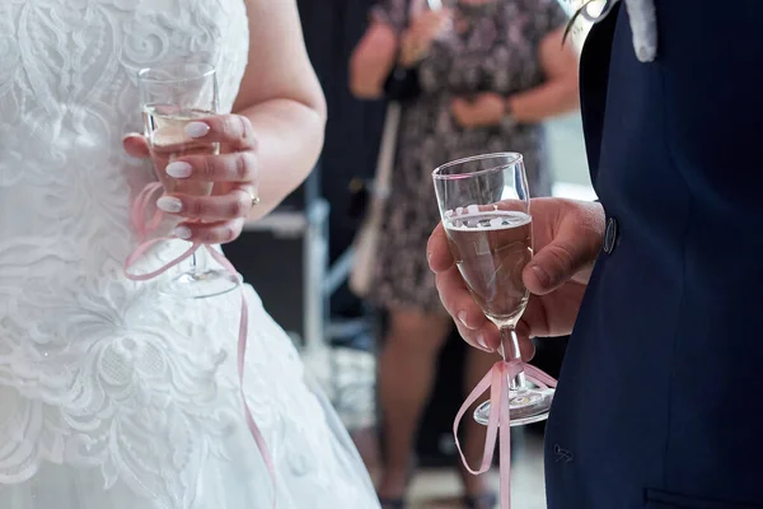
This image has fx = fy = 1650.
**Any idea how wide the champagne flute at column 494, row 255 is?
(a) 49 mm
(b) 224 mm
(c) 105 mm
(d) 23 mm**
(a)

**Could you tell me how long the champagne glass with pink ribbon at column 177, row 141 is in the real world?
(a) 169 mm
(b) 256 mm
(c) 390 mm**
(a)

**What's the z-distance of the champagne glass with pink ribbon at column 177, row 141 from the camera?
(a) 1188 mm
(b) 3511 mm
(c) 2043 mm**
(a)

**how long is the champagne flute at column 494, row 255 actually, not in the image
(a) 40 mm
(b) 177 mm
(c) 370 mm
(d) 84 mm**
(b)

